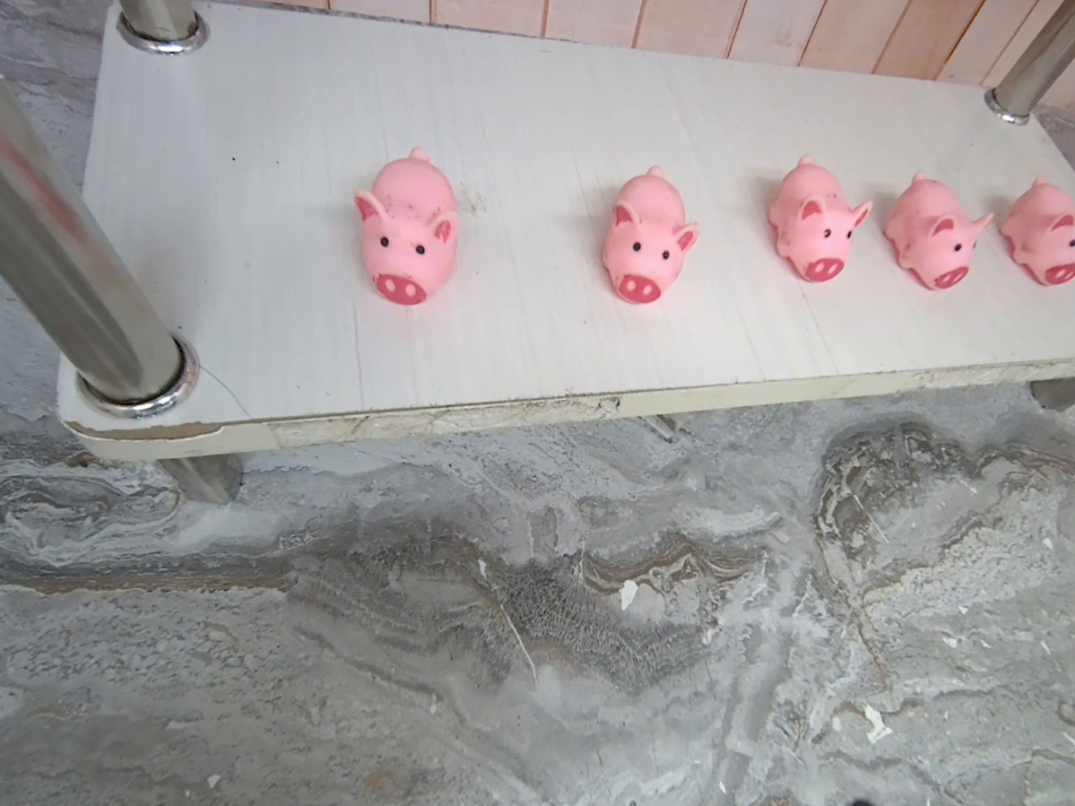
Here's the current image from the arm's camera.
What's the pink pig near (x=406, y=208)'s width? Give it in cm. 3.1
Straight-line distance, the pink pig near (x=406, y=208) to the neighbour pig near (x=931, y=230)? Give it in cm. 22.0
Need the closer of the neighbour pig near (x=931, y=230) and the pink pig near (x=406, y=208) to the camera. pink pig
need width of the neighbour pig near (x=931, y=230)
Give it in cm. 4.0
